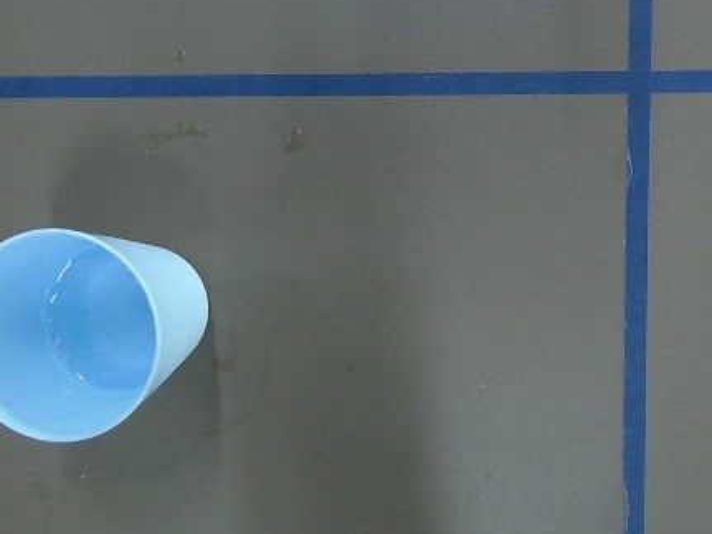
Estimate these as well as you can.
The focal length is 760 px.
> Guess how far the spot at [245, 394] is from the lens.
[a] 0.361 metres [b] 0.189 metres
[a]
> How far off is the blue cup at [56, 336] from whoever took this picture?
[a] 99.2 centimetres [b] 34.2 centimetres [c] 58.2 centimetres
[b]
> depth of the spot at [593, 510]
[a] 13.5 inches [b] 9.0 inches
[a]
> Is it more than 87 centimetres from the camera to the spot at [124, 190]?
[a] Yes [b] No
[b]
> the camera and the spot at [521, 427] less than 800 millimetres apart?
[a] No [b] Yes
[b]
